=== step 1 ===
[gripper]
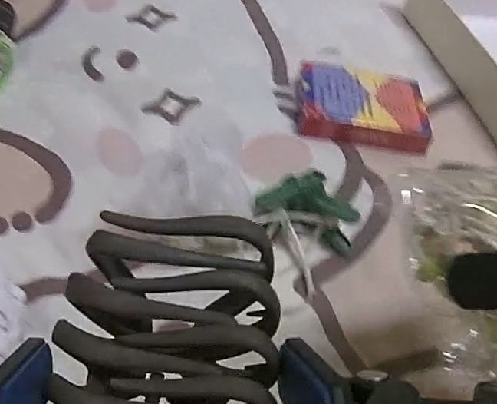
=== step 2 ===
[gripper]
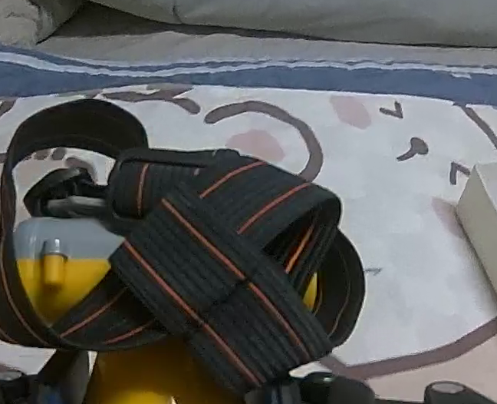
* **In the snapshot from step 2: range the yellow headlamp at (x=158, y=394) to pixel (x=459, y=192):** 16.4 in
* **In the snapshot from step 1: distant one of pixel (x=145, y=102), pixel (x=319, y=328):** pixel (x=145, y=102)
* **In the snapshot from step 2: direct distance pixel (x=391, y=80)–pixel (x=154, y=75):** 9.6 in
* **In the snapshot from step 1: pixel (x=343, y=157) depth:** 14.1 in
